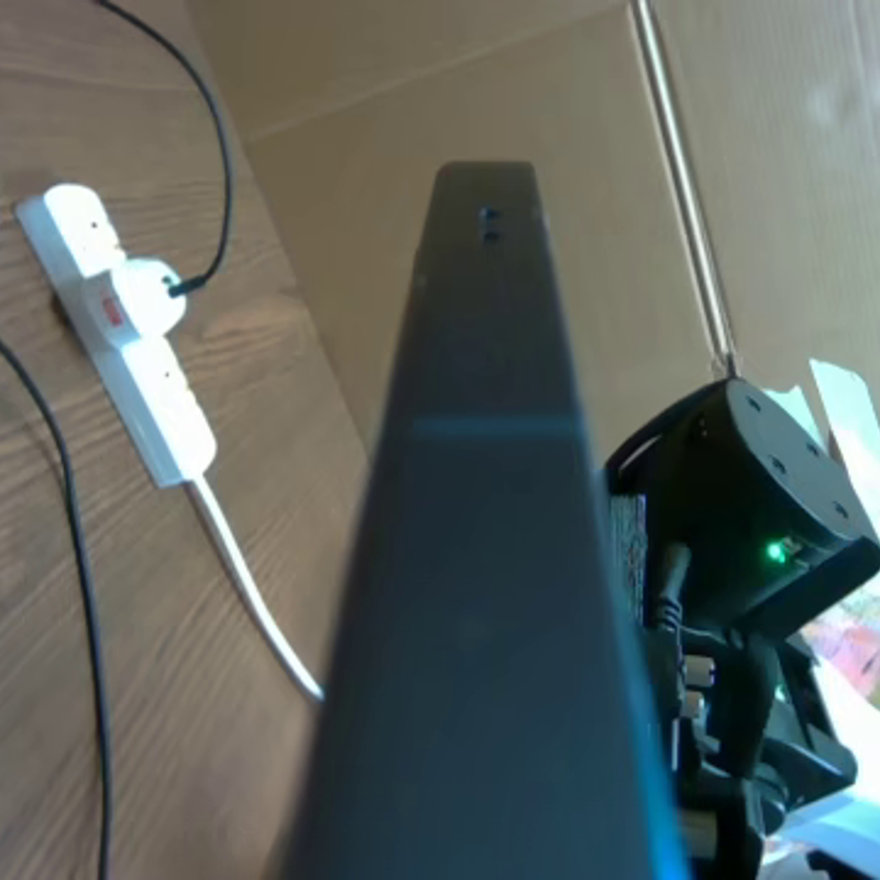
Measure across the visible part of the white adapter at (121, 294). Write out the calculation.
Actual size ≈ 20.6 cm
Endpoints: (66, 184), (207, 466)
Size in the image = √((207 − 66)² + (466 − 184)²) = 315 px
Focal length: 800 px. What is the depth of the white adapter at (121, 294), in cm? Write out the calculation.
Depth = focal length × actual size / size in the image = 800 × 20.6 / 315 = 52.3 cm
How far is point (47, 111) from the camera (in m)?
0.546
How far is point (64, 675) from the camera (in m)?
0.429
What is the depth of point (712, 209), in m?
0.864
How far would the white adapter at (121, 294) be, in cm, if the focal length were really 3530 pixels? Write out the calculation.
Depth = focal length × actual size / size in the image = 3530 × 20.6 / 315 = 230.9 cm
